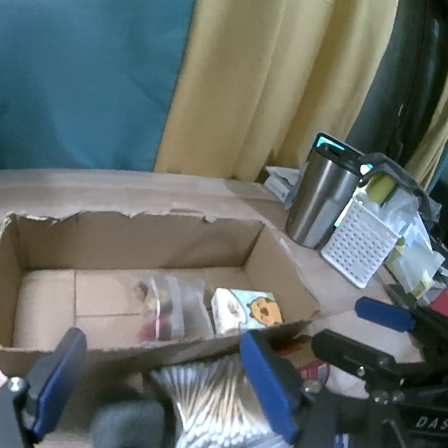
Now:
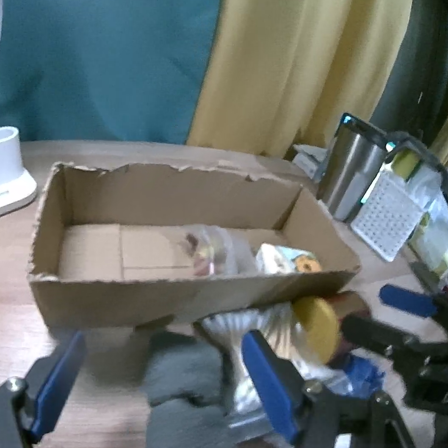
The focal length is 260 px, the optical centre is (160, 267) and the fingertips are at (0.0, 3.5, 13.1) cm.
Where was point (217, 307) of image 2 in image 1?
[163, 361]
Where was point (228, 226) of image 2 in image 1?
[185, 267]
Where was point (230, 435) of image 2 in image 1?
out of view
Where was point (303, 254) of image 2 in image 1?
[261, 296]
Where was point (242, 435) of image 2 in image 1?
out of view
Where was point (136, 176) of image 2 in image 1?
[88, 224]
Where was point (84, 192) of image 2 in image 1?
[37, 240]
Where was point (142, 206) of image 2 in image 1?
[95, 252]
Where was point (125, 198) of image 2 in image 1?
[79, 245]
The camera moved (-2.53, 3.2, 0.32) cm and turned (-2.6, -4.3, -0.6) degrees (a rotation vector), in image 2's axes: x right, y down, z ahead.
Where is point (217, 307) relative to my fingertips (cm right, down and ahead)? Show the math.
Match in image 1: (163, 361)
Lens distortion: too large to triangulate
Depth by eye: about 17.6 cm
Right of the camera = (x - centre x) * depth / focal length = (217 - 160) * 17.6 / 260 = 3.9 cm
Down from the camera = (y - centre y) * depth / focal length = (307 - 267) * 17.6 / 260 = 2.7 cm
From the fingertips = (right, down, depth) - fingertips = (3.9, 2.7, 17.6) - (0.0, 3.5, 13.1) = (3.9, -0.8, 4.5) cm
Is that point where the fingertips would close? no
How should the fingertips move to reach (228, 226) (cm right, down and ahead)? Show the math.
Match in image 1: (185, 267)
Lens distortion: too large to triangulate
Depth by eye: about 27.5 cm
Right of the camera: about 7.5 cm
Down from the camera: about -4.6 cm
From the fingertips = (right, down, depth) - fingertips = (7.5, -4.6, 27.5) - (0.0, 3.5, 13.1) = (7.5, -8.1, 14.4) cm
Is that point where the fingertips would close? no
